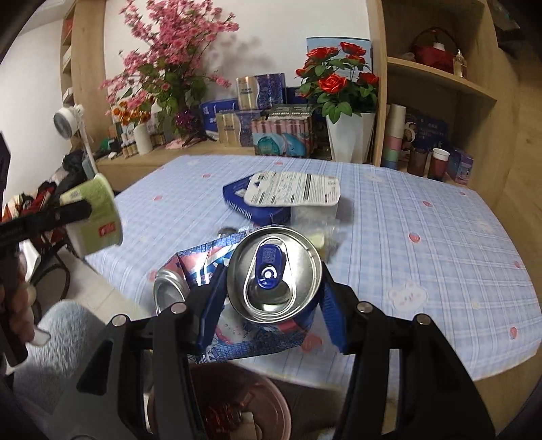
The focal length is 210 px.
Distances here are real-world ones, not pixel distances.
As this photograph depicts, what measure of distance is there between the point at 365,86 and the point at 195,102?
95.8cm

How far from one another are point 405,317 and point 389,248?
0.436 ft

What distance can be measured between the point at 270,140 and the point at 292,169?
0.17m

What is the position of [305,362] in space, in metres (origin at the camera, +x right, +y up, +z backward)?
(0.037, -0.162, -0.189)

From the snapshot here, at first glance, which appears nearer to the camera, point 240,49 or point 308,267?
point 308,267

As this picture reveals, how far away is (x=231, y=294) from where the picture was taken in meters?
0.10

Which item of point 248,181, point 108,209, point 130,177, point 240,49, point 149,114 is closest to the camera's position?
point 108,209

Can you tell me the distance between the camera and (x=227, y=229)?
383 mm

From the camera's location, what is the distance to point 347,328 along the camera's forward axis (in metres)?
0.07

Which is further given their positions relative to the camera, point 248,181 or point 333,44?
point 333,44

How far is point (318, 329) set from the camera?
21.6 centimetres

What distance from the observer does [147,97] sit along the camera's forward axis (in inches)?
35.36

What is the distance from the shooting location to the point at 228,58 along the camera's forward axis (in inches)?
34.20

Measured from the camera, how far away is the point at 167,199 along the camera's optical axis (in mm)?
504

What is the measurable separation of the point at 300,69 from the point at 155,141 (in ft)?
3.75

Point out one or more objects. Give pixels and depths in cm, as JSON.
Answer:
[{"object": "white printed wrapper", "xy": [294, 190], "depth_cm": 36.9}, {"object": "blue box", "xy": [257, 206], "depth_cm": 36.3}, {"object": "table", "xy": [424, 220], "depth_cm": 36.3}, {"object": "crushed blue drink can", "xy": [274, 273], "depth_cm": 10.4}]

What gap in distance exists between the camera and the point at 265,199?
1.204 feet

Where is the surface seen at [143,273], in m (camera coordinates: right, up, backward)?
(-0.218, -0.096, -0.297)
